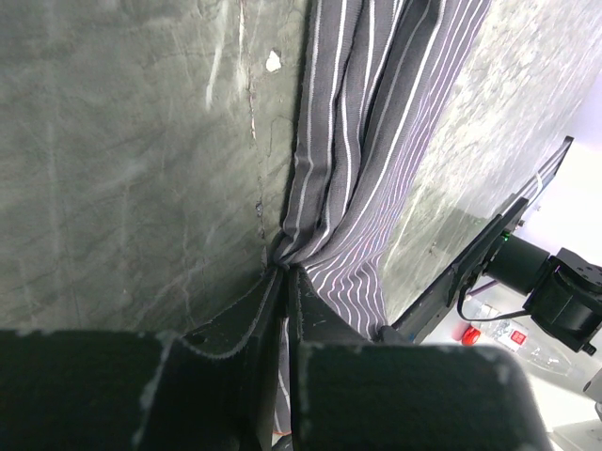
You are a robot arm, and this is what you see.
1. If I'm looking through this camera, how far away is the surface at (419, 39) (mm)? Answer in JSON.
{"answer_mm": 117}
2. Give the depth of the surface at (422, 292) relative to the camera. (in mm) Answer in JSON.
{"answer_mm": 375}
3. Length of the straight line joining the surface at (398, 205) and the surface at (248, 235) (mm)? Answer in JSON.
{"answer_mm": 86}
